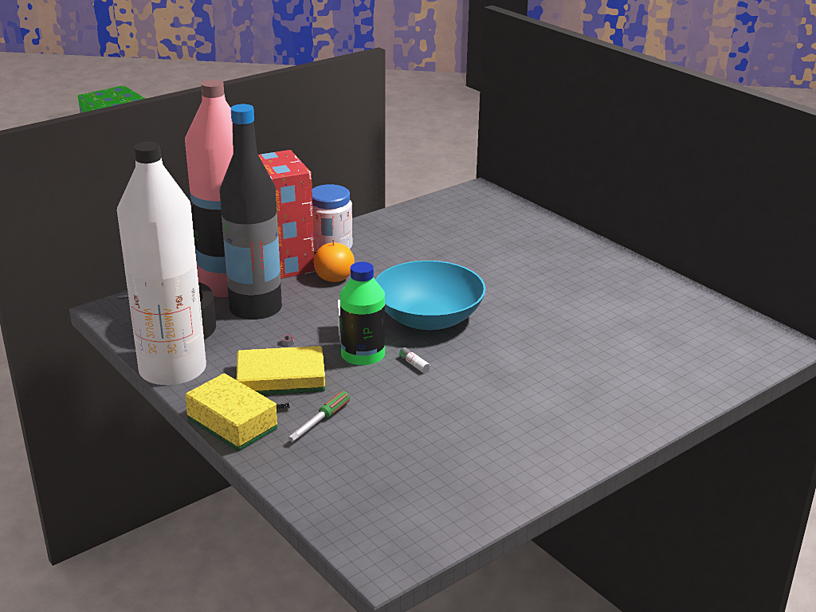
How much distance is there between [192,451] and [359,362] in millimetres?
917

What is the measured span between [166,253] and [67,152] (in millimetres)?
602

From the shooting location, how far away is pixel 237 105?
1.452 meters

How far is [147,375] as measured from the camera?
4.659ft

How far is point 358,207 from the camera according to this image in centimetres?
227.7

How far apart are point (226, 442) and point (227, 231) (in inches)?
13.03

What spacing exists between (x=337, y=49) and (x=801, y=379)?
3.662 meters

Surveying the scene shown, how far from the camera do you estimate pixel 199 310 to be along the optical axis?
1408 millimetres

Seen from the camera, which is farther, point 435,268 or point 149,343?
point 435,268

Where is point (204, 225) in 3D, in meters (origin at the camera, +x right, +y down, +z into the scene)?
(-0.289, -0.115, 1.563)

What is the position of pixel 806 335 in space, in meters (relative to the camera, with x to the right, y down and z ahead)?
(0.558, 0.041, 1.540)

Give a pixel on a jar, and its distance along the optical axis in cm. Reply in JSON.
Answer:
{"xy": [331, 215], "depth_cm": 169.2}

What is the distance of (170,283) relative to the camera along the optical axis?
4.419 ft

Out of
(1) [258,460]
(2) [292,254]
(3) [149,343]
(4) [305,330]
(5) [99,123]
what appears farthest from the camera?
(5) [99,123]

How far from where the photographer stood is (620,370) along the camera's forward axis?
1457 mm

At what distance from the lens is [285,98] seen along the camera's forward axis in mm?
2054

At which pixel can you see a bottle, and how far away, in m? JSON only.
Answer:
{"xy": [249, 225], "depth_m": 1.488}

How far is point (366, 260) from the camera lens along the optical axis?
5.650ft

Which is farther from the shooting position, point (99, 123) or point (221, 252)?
point (99, 123)
